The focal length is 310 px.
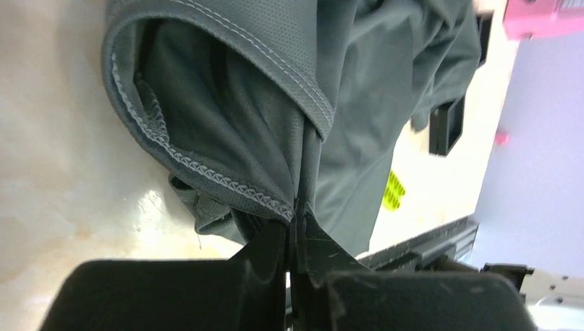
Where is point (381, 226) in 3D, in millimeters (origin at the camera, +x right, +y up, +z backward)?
(104, -71, -362)

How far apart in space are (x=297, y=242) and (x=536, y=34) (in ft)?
2.274

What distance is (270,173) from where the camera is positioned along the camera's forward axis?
129 millimetres

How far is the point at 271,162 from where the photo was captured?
12.9cm

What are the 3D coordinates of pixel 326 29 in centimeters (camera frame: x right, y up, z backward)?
(2.0, 8.0, -18.3)

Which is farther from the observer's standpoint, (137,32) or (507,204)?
(507,204)

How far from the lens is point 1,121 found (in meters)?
0.108

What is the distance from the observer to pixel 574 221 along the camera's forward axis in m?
0.659

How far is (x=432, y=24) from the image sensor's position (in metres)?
0.270

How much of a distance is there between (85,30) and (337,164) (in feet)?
0.527

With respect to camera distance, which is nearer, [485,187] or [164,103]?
[164,103]

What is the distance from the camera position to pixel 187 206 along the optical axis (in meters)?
0.167

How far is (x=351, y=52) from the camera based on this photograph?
0.737 ft

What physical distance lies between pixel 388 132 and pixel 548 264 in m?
0.694

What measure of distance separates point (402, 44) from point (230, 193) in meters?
0.212

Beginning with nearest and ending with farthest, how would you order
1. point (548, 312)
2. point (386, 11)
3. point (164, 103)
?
point (164, 103), point (386, 11), point (548, 312)

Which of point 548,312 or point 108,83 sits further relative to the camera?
point 548,312

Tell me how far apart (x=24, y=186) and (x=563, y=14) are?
712mm

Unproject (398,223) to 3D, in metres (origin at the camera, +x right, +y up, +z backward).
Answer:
(0.136, -0.074, -0.398)

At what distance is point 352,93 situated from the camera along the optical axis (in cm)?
23.5

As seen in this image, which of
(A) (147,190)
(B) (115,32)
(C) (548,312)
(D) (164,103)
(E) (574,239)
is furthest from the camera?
(E) (574,239)

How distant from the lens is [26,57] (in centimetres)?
10.8

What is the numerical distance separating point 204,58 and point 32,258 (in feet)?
0.347
